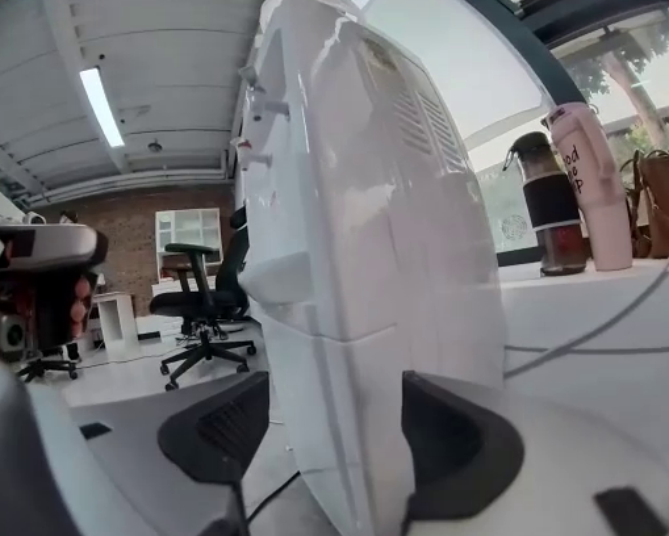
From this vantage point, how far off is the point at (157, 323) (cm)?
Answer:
232.5 cm.
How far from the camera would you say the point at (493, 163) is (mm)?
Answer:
521 mm.
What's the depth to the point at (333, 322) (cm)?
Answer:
10.9 cm.
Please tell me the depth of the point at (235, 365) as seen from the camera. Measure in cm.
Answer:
110.1 cm.
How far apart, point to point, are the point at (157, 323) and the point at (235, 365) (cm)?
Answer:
239.8 cm.
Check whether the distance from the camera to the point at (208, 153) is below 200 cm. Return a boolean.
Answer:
False
